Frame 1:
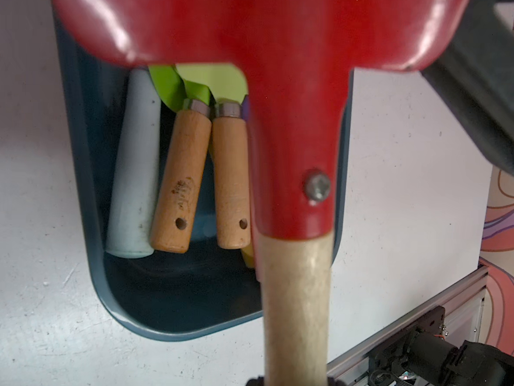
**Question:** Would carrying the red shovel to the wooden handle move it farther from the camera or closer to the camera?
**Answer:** Farther.

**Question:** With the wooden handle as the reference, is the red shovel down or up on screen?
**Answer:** Up.

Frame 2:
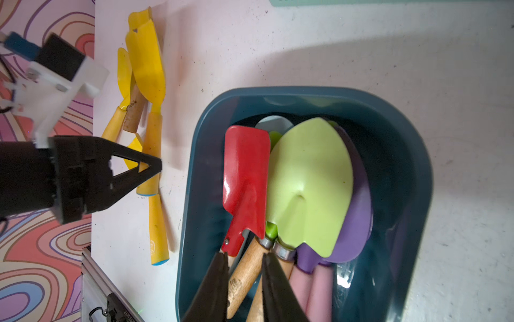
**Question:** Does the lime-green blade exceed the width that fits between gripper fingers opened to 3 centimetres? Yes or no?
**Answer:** Yes.

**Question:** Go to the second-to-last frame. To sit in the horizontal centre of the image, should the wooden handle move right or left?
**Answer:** Right.

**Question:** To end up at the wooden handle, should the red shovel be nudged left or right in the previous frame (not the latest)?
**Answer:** Left.

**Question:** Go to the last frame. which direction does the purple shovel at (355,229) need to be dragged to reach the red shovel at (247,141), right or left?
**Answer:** Left.

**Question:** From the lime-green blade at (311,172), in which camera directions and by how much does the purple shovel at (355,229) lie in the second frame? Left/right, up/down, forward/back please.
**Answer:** Right 3.0 centimetres, then down 3.8 centimetres, then back 0.7 centimetres.

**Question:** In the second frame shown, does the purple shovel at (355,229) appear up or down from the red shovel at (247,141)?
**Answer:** Down.

